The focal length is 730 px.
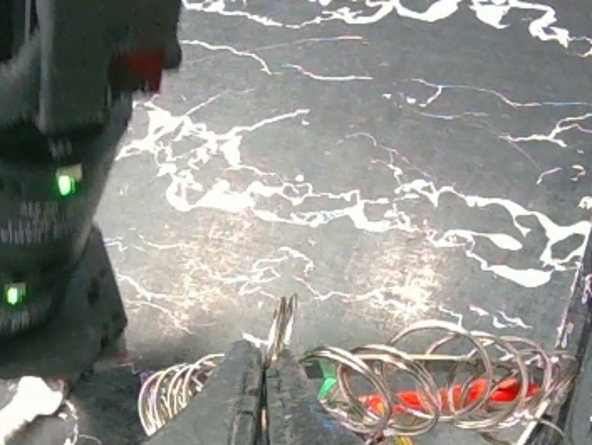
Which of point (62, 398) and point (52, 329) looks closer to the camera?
point (52, 329)

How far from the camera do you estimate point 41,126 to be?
15.9cm

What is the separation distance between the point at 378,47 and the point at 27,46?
0.294 meters

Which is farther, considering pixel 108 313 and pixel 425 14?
pixel 425 14

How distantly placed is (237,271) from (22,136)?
0.207m

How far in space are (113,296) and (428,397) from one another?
0.473 ft

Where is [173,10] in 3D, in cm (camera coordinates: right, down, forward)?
(-2.7, -4.5, 15.9)

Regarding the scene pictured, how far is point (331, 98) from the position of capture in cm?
40.8

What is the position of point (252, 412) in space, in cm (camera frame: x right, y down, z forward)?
(-0.6, 2.7, 10.1)

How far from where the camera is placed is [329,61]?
0.420 meters

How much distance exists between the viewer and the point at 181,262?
1.244ft

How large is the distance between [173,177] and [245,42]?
0.097 m

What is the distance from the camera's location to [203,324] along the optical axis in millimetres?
360

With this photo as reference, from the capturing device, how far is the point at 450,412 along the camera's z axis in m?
0.315

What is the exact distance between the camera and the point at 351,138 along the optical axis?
15.45 inches

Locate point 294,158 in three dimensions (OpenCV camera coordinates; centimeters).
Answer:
(-0.1, -3.4, 39.5)

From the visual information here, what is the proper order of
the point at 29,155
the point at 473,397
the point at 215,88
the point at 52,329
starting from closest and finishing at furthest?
the point at 29,155 → the point at 52,329 → the point at 473,397 → the point at 215,88

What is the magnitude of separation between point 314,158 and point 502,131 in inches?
3.82

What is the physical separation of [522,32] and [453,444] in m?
0.224

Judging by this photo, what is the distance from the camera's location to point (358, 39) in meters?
0.423

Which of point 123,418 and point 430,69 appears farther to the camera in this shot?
point 430,69

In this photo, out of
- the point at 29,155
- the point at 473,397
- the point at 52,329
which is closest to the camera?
the point at 29,155

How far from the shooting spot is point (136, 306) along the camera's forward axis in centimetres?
37.3
